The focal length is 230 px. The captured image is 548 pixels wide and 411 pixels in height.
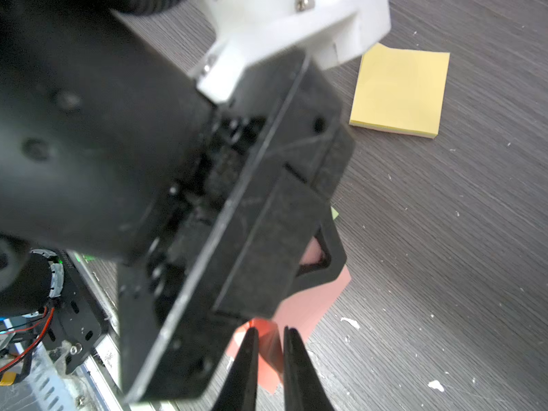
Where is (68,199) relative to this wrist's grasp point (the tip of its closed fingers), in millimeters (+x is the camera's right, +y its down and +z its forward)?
(-42, -53, -49)

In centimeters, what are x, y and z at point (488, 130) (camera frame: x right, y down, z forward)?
(18.6, -6.0, 19.9)

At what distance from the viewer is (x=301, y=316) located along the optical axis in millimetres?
123

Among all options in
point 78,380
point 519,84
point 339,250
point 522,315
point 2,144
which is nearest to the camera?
point 2,144

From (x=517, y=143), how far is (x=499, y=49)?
0.083 m

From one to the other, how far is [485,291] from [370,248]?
0.090 metres

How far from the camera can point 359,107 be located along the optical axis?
21.6 centimetres

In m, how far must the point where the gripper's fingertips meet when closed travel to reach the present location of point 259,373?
0.021

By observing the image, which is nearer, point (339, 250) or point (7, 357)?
point (339, 250)

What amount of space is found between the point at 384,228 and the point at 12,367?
1.260ft

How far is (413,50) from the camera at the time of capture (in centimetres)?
22.4

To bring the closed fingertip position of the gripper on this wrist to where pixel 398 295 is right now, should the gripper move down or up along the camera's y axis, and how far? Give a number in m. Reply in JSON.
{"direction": "down", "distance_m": 0.020}

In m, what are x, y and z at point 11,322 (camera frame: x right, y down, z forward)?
(-0.282, 0.117, 0.247)

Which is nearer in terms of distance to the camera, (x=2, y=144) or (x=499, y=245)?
(x=2, y=144)

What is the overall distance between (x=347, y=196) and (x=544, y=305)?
0.163 m

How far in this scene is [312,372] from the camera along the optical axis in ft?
0.223

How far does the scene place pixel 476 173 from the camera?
0.196m

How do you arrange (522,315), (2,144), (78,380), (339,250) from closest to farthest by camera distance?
(2,144), (339,250), (522,315), (78,380)

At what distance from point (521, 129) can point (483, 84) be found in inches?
1.89

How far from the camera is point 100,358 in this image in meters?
0.250

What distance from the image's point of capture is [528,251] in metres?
0.180

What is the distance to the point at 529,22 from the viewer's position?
204 mm

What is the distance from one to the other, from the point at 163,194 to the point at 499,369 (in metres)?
0.259

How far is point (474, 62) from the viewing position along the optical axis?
20.9cm

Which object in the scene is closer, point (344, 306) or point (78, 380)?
point (344, 306)

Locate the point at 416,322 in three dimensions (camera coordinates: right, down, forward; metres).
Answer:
(0.118, 0.091, 0.189)

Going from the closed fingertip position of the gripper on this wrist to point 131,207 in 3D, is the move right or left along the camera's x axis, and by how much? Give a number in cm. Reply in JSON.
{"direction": "left", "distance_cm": 3.3}
